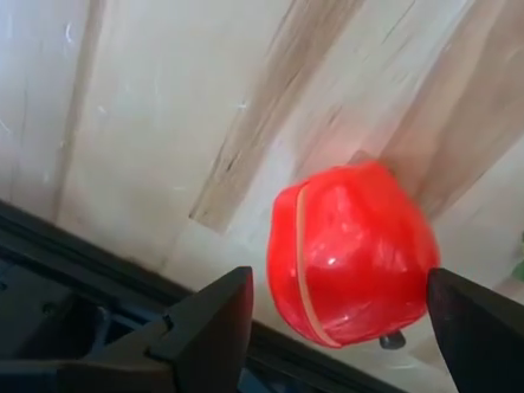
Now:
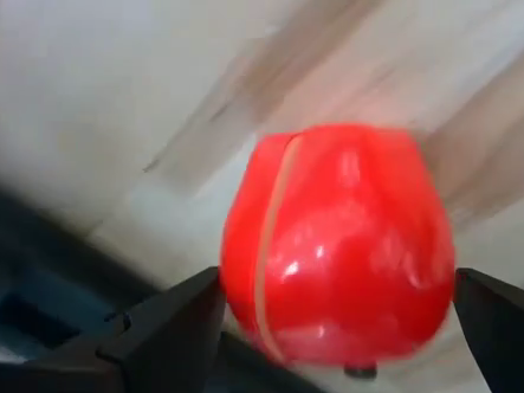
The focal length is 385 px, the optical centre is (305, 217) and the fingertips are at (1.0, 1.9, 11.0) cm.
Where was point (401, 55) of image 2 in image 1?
[342, 98]
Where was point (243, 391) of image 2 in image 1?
[301, 383]
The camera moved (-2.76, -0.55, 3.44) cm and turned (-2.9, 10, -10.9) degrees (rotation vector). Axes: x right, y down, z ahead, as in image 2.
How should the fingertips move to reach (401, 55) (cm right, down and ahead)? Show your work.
Same point in image 1: (342, 98)
Lens distortion: small
With the camera's turn undone = (342, 98) rotated by (2.9, -10, 10.9) degrees = (299, 80)
Shift in x = 299 - 401 = -102 px
Pixels from centre = 299 - 305 = -6 px
Depth = (focal length × move right - pixels from centre × move ahead) / shift = (385 × (-2.76) - (-6) × 3.44) / (-102) = (-1062.6 - (-20.64)) / (-102) = -1041.96 / (-102) = 10.2 cm
Right of the camera = (x - centre x) × depth / focal length = (401 - 305) × 10.2 / 385 = 2.5 cm
Down from the camera = (y - centre y) × depth / focal length = (55 - 217) × 10.2 / 385 = -4.3 cm
Offset = (right, down, depth) - fingertips = (2.5, -4.3, 10.2) - (1.0, 1.9, 11.0) = (1.5, -6.2, -0.8) cm
Between the fingers? no
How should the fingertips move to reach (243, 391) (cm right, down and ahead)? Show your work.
Same point in image 1: (301, 383)
Lens distortion: small
With the camera's turn undone = (301, 383) rotated by (2.9, -10, 10.9) degrees = (204, 354)
Shift in x = 204 - 243 = -39 px
Pixels from centre = 204 - 305 = -101 px
Depth = (focal length × move right - pixels from centre × move ahead) / shift = (385 × (-2.76) - (-101) × 3.44) / (-39) = (-1062.6 - (-347.44)) / (-39) = -715.16 / (-39) = 18.3 cm
Right of the camera = (x - centre x) × depth / focal length = (243 - 305) × 18.3 / 385 = -2.9 cm
Down from the camera = (y - centre y) × depth / focal length = (391 - 217) × 18.3 / 385 = 8.3 cm
Offset = (right, down, depth) - fingertips = (-2.9, 8.3, 18.3) - (1.0, 1.9, 11.0) = (-3.9, 6.4, 7.3) cm
Between the fingers? no
